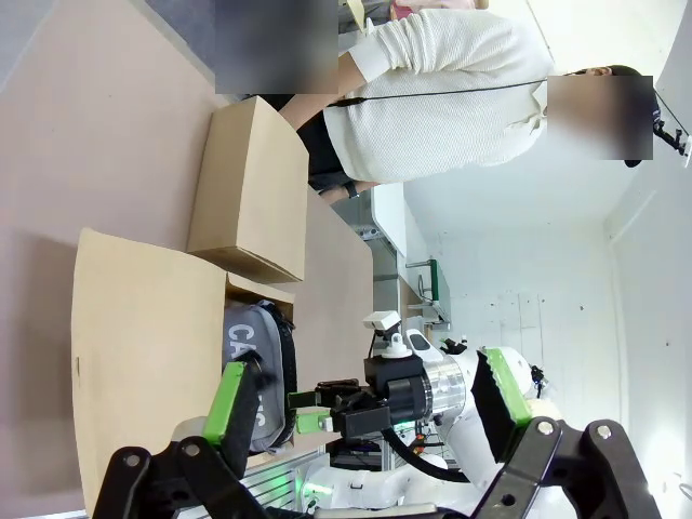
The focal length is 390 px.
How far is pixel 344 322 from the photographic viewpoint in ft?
3.440

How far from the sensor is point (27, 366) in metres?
0.267

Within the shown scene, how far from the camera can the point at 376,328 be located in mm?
488

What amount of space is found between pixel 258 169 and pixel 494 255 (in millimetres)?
3431

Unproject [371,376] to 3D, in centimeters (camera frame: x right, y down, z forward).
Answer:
(3.2, 14.0, 47.9)

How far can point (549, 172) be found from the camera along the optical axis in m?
2.832

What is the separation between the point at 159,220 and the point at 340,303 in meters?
0.633

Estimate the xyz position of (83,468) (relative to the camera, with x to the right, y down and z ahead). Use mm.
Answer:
(-203, 158, 226)

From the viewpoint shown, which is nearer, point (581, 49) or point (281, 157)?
point (281, 157)

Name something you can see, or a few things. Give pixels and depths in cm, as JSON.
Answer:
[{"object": "case", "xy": [254, 353], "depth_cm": 53.0}, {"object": "box", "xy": [141, 346], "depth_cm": 31.6}]

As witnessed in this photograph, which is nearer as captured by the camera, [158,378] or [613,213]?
[158,378]

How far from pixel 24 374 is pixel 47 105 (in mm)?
267

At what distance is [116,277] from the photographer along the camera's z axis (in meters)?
0.301

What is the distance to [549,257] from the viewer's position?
3384 mm

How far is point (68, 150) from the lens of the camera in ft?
1.071

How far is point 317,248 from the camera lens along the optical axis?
922mm

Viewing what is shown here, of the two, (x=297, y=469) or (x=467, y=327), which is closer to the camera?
(x=297, y=469)

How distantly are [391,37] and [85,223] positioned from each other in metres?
0.677
